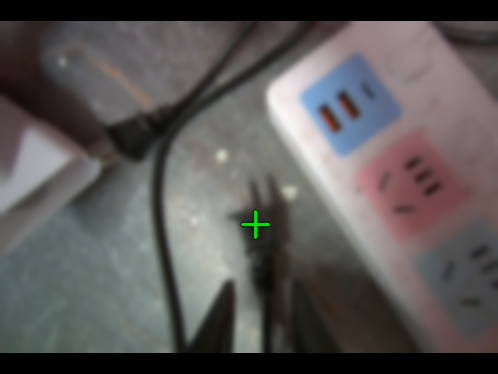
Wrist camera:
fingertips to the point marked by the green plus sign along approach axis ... 0.019 metres
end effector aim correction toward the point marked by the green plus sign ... 0.005 metres to the left / 0.026 metres up
